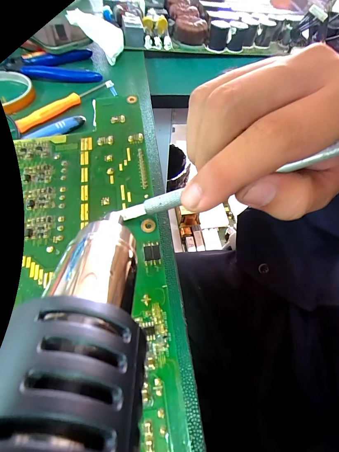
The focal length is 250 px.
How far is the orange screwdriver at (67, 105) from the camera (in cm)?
27.4
